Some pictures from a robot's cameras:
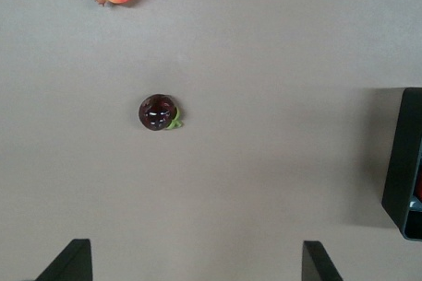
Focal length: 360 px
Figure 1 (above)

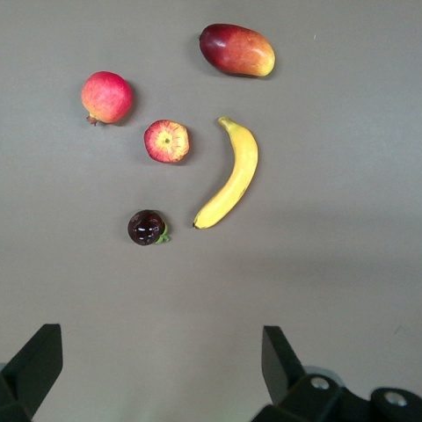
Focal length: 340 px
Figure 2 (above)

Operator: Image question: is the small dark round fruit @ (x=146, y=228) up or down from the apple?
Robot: down
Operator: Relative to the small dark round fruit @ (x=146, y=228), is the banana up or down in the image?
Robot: up
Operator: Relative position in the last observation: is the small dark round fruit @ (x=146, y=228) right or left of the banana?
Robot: left
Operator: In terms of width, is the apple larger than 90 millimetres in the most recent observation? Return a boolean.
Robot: false
